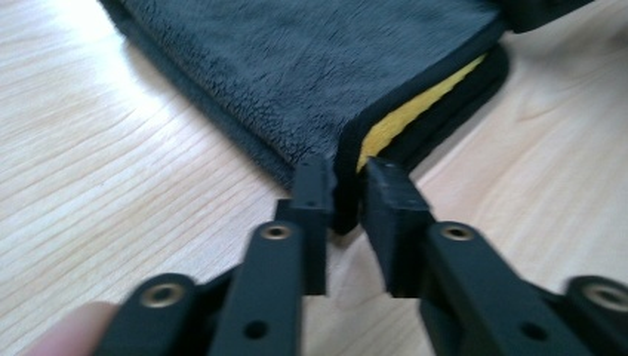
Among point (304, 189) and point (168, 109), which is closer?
point (304, 189)

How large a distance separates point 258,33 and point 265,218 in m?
0.102

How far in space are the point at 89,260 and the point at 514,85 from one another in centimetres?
21.1

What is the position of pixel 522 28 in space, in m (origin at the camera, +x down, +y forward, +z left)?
(-0.077, 0.165, -0.108)

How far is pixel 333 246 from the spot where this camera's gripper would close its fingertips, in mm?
18

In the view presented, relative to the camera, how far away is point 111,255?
11.7cm

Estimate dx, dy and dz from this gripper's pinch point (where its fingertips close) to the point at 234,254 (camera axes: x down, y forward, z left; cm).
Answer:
(2.1, 0.5, 3.9)

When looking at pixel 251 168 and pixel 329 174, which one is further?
pixel 251 168

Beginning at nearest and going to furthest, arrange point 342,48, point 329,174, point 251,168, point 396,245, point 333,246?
point 396,245
point 329,174
point 333,246
point 251,168
point 342,48

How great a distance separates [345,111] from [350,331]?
83 mm

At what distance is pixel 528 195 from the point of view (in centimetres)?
13.4

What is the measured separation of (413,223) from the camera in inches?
2.90

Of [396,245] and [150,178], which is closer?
[396,245]

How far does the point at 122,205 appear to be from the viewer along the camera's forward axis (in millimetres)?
128

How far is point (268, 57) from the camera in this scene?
16.0 cm

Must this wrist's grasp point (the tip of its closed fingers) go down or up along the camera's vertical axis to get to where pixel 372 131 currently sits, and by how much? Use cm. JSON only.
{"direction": "up", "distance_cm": 2.2}

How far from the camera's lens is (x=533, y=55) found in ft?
0.602

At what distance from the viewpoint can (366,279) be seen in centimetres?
11.4

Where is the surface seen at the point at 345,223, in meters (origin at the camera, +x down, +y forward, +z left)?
(0.015, 0.105, -0.010)

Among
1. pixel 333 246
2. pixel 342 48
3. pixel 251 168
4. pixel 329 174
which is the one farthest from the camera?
pixel 342 48

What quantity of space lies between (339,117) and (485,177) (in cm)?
6.8

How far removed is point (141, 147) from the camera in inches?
5.65

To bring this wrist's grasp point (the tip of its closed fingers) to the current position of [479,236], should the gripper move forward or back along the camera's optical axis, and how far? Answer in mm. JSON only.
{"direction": "back", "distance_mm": 45}

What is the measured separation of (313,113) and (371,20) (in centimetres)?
8.1

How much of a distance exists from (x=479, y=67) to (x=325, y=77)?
0.076 metres

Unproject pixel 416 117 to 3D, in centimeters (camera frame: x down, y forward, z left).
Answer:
(-2.4, 12.8, -4.1)

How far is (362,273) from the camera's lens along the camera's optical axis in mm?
115
